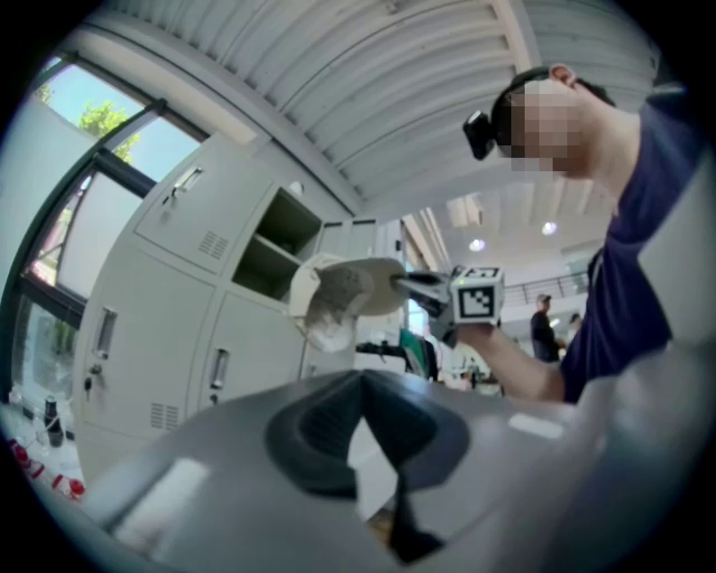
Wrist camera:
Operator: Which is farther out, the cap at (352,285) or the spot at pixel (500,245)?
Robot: spot at pixel (500,245)
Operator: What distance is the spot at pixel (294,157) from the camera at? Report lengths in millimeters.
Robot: 1242
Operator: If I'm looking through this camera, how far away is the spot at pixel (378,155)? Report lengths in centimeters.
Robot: 134.3
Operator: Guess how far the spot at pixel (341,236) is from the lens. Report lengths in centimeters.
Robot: 69.0
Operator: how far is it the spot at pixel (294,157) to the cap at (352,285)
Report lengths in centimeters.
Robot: 155.8
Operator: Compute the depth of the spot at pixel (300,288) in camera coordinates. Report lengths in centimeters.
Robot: 28.4
